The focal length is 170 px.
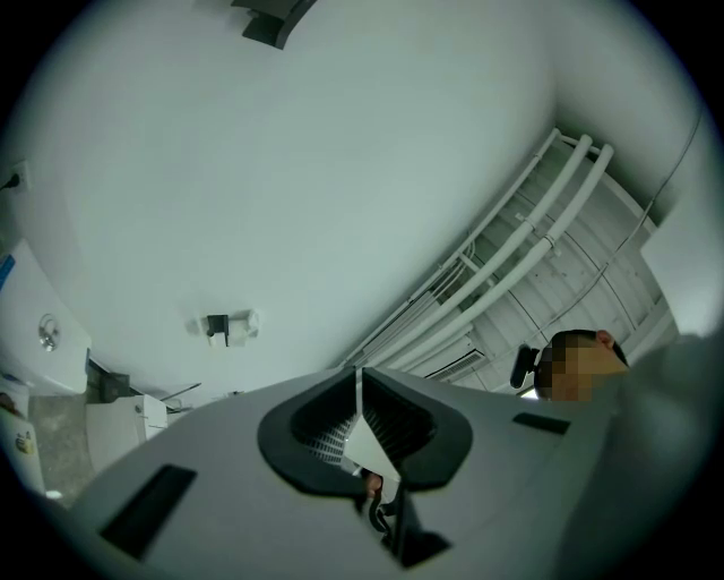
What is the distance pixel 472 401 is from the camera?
56mm

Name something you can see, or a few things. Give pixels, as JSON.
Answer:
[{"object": "holder", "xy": [272, 13]}]

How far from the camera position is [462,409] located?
0.05 metres
